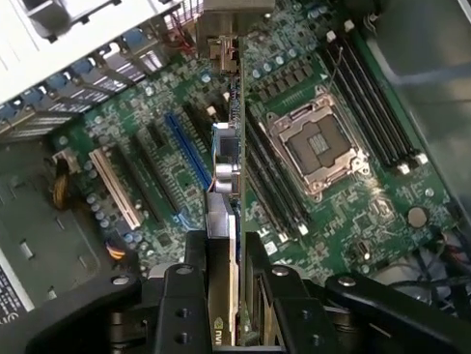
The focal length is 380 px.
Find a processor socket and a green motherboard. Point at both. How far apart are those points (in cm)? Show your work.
Processor socket: pixel (315, 140), depth ≈ 37.8 cm
Green motherboard: pixel (360, 213), depth ≈ 38.0 cm
Gap in the image plane ≈ 8.6 cm
Depth gap = 38.0 − 37.8 = 0.2 cm
Distance = √(gap in the image plane² + depth gap²) = √(8.6² + 0.2²) = 8.6 cm
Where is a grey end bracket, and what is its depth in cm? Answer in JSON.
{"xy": [42, 6], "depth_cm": 35.7}
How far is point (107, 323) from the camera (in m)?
0.102
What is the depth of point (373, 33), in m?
0.365
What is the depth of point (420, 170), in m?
0.379
